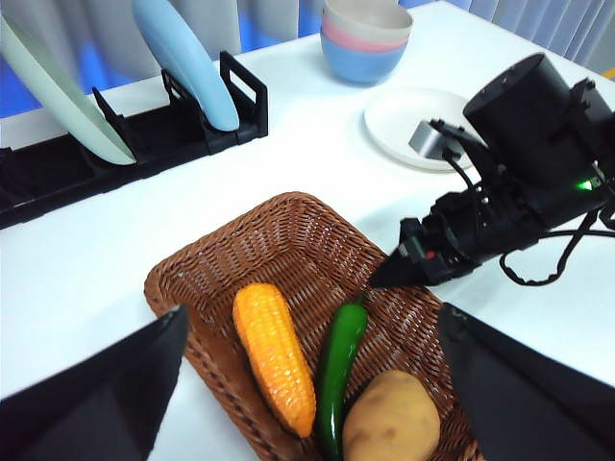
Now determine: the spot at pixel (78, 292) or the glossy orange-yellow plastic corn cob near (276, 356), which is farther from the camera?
the spot at pixel (78, 292)
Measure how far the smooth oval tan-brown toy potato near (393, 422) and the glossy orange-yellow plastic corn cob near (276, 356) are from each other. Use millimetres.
approx. 101 mm
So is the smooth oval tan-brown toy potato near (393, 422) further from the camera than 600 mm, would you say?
nope
